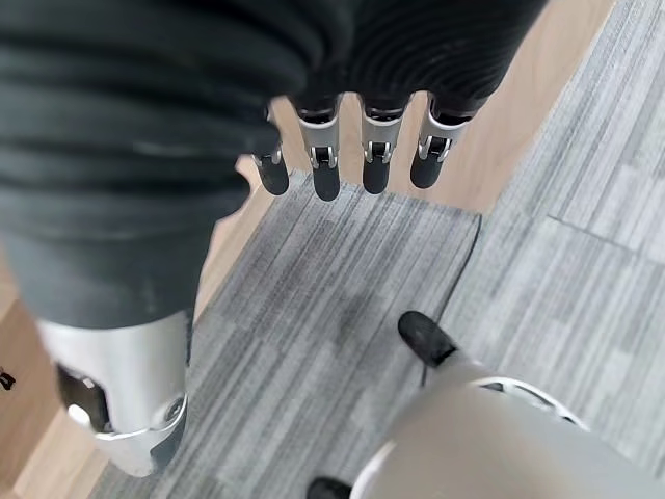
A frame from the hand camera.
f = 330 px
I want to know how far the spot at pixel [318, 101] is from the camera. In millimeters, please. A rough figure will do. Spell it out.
one hundred six millimetres
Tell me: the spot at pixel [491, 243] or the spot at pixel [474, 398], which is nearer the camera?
the spot at pixel [474, 398]
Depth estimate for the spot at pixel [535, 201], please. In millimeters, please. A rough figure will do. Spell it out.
six hundred thirty millimetres
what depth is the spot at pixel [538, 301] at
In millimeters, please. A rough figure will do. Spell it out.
five hundred ninety-one millimetres
